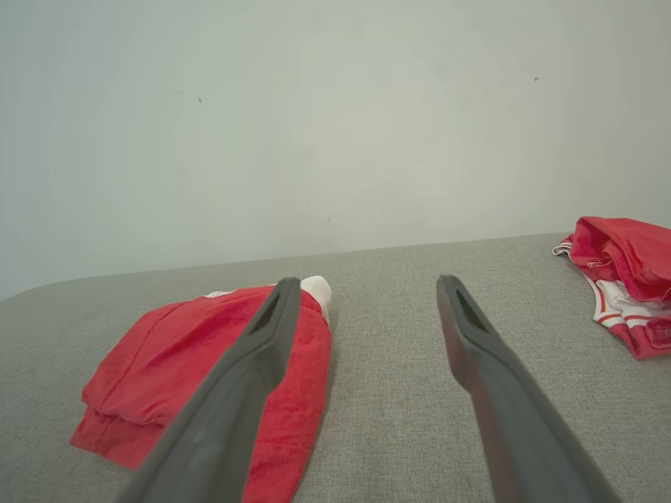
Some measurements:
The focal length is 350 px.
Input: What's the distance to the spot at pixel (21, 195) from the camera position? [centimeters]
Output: 80.6 centimetres
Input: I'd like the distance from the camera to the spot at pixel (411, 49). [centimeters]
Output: 55.6 centimetres
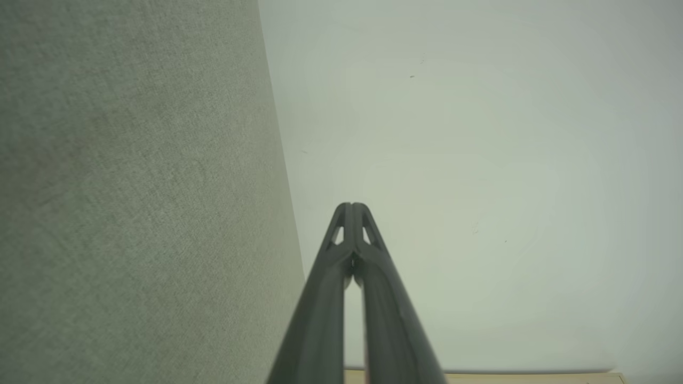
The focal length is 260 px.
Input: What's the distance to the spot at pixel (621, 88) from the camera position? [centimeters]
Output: 44.9 centimetres
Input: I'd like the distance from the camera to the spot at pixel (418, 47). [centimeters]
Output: 50.0 centimetres
